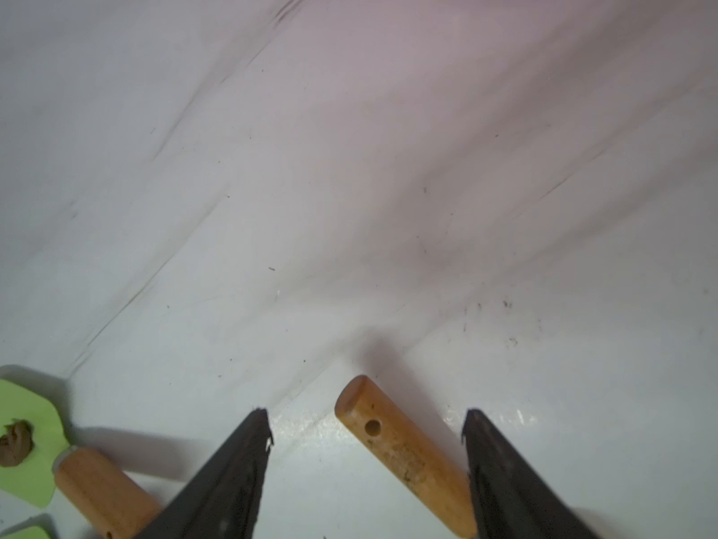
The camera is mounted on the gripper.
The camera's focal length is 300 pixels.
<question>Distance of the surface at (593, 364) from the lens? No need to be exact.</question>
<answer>Approx. 14 cm.</answer>
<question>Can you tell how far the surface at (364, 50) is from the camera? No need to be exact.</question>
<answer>Approx. 15 cm.</answer>
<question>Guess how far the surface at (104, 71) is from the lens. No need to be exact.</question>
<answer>Approx. 19 cm.</answer>
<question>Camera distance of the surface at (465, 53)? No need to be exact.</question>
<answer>Approx. 14 cm.</answer>
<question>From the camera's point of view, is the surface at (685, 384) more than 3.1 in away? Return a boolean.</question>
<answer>True</answer>
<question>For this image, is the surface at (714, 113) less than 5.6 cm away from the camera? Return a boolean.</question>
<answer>False</answer>
